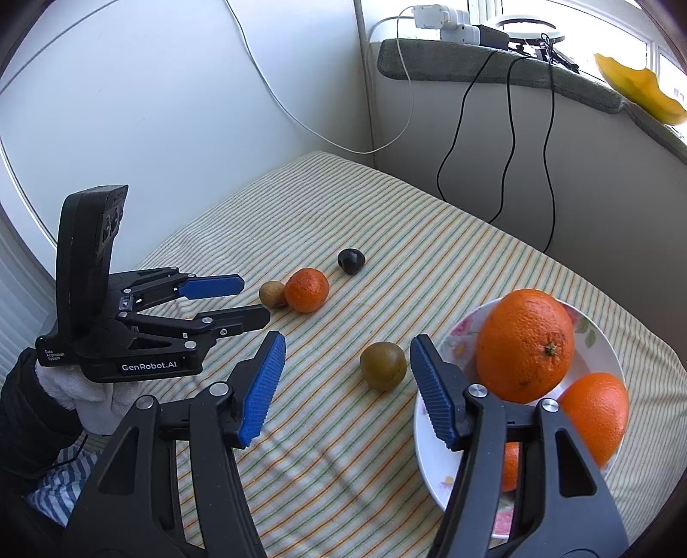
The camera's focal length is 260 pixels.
Question: Estimate the distance between the camera and the surface at (338, 160). A rough figure will do. Write numbers in words.
Answer: Three hundred ninety-seven millimetres.

Question: Does the camera see the surface at (229, 248) from a shorter distance than the surface at (296, 77)?
Answer: Yes.

Question: Does the surface at (287, 235) appear closer to the camera than the surface at (441, 285) in this picture?
Answer: No.

Question: depth of the surface at (324, 370)
A rough figure will do. Write numbers in words.
Answer: One hundred eighty-nine millimetres.

Question: Camera distance of the surface at (539, 149)? A rough figure will do. Write numbers in words.
Answer: Two hundred sixty-eight millimetres.

Question: Estimate how far the surface at (441, 285) lies from the surface at (539, 149) in the physical scene. A rough figure will do. Write numbers in words.
Answer: Two hundred sixty-nine millimetres.

